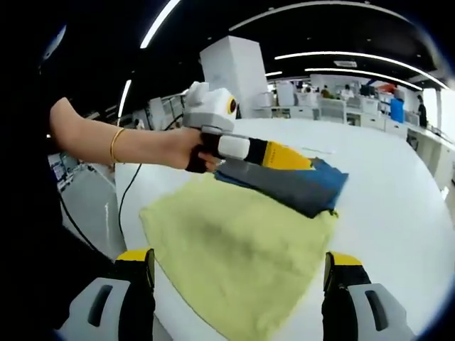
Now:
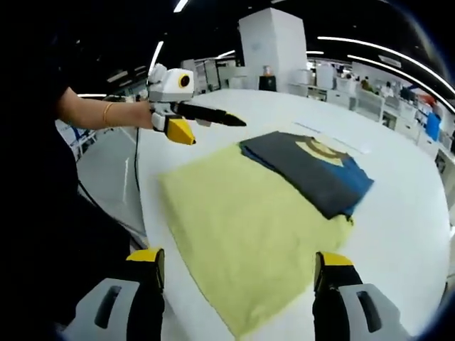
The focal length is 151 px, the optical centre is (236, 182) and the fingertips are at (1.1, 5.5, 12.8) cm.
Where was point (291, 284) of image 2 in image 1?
[290, 287]
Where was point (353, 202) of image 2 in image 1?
[332, 197]
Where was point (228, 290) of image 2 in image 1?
[225, 306]
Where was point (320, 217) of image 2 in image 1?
[303, 218]
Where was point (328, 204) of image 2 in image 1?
[308, 205]
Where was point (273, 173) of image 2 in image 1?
[248, 190]
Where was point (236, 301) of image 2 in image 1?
[236, 316]
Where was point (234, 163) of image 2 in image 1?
[210, 187]
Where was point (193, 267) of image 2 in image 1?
[185, 291]
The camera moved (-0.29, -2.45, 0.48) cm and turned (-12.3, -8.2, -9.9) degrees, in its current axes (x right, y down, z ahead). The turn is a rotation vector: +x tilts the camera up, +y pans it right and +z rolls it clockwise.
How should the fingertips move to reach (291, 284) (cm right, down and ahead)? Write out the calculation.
Match in image 1: (290, 287)
Lens distortion: large, but it mostly cancels out here
Without the rotation = (290, 287) rotated by (12.3, 8.2, 9.9) degrees = (292, 257)
Disparity in y = 257 − 284 = -27 px
Pixels from centre = 257 − 182 = 75 px
Depth = (focal length × move down − pixels from centre × move ahead) ÷ disparity = (151 × (-2.45) − 75 × 0.48) ÷ (-27) = (-369.95 − 36) ÷ (-27) = -405.95 ÷ (-27) = 15.0 cm
Right of the camera ≈ 6.9 cm
Down from the camera ≈ 12.9 cm
From the fingertips = (right, down, depth) − fingertips = (6.9, 12.9, 15.0) − (1.1, 5.5, 12.8) = (5.8, 7.4, 2.2) cm
Would closing now pinch that exact spot? no
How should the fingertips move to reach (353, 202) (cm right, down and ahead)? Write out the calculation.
Match in image 1: (332, 197)
Lens distortion: large, but it mostly cancels out here
Without the rotation = (332, 197) rotated by (12.3, 8.2, 9.9) degrees = (363, 184)
Disparity in y = 184 − 202 = -18 px
Pixels from centre = 184 − 182 = 2 px
Depth = (focal length × move down − pixels from centre × move ahead) ÷ disparity = (151 × (-2.45) − 2 × 0.48) ÷ (-18) = (-369.95 − 0.96) ÷ (-18) = -370.91 ÷ (-18) = 20.6 cm
Right of the camera ≈ 20.7 cm
Down from the camera ≈ 3.5 cm
From the fingertips = (right, down, depth) − fingertips = (20.7, 3.5, 20.6) − (1.1, 5.5, 12.8) = (19.6, -2.0, 7.8) cm
Would closing now pinch that exact spot? no
